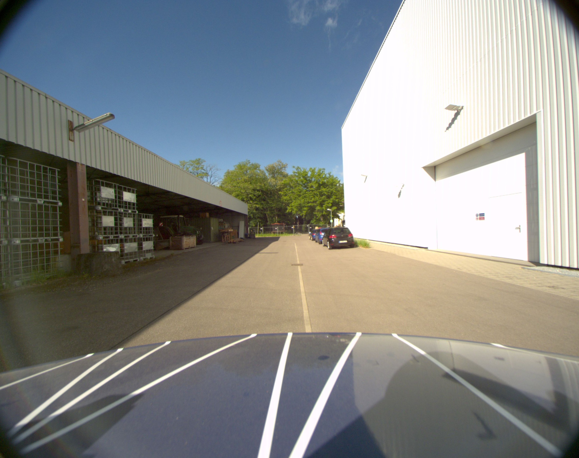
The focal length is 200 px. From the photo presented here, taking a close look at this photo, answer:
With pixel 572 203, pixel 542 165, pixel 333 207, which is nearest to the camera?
pixel 572 203

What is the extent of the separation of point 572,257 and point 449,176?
5766mm

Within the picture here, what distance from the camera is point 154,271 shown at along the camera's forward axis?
8.27 meters

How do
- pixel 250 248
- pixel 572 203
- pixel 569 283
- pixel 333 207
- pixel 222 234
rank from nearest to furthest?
pixel 569 283
pixel 572 203
pixel 250 248
pixel 222 234
pixel 333 207

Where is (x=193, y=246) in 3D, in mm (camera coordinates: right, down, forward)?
(-7891, 1240, 16552)

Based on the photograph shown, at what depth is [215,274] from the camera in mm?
7414

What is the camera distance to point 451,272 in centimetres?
641

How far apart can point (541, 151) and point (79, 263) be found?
1425cm

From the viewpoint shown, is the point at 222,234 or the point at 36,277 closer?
the point at 36,277

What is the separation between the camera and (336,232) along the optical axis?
13.5m

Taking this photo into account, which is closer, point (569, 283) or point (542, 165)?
point (569, 283)

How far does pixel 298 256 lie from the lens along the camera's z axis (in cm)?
1223

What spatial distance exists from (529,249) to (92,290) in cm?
1331

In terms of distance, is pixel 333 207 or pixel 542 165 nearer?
pixel 542 165

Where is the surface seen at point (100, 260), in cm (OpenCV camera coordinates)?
(-635, 97, 680)

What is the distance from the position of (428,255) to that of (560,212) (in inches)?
183

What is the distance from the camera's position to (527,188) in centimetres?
653

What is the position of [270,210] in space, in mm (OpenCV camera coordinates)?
(-5790, -5924, 58876)

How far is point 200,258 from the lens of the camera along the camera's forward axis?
1179 centimetres

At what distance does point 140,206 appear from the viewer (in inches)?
935

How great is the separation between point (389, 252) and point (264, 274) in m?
7.56

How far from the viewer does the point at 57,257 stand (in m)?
7.67

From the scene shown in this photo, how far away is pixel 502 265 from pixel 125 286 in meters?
12.2
